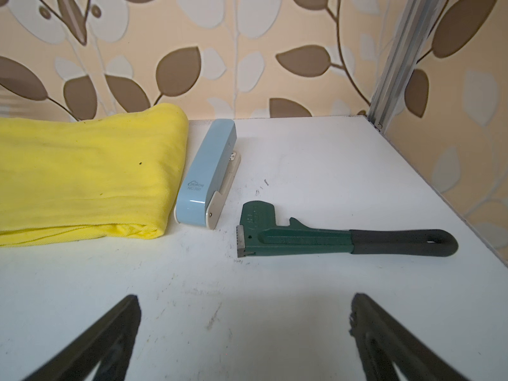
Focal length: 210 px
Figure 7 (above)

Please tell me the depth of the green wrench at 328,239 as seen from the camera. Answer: 223 millimeters
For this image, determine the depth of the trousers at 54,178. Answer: 274 millimeters
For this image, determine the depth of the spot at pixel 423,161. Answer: 401 millimeters
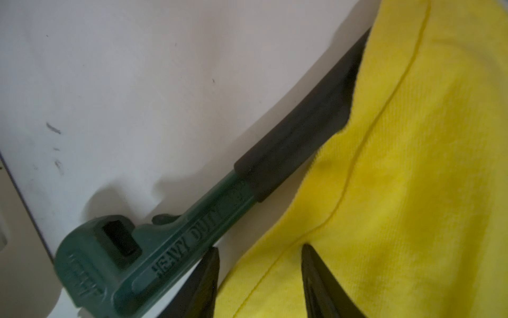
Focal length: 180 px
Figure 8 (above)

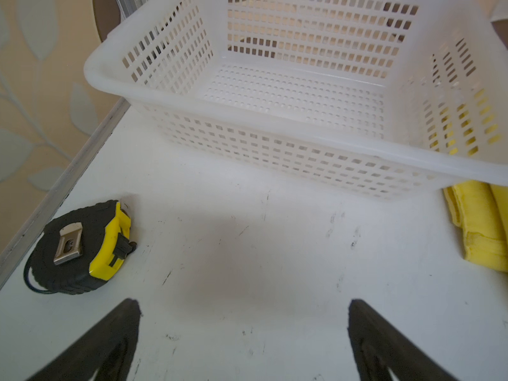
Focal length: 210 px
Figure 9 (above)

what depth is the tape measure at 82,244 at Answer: 175 millimeters
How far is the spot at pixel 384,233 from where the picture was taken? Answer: 224 millimeters
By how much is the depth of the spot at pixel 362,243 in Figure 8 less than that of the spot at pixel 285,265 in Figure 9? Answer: 110 millimeters
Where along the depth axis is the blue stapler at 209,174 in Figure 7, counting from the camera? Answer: 235 millimeters
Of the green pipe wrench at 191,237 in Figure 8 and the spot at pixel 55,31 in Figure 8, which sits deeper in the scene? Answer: the spot at pixel 55,31 in Figure 8
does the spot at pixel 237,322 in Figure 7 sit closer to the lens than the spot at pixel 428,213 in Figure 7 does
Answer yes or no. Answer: yes
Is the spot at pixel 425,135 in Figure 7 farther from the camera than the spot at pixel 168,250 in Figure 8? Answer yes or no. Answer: yes
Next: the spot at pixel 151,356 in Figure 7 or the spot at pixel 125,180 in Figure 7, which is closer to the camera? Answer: the spot at pixel 151,356 in Figure 7
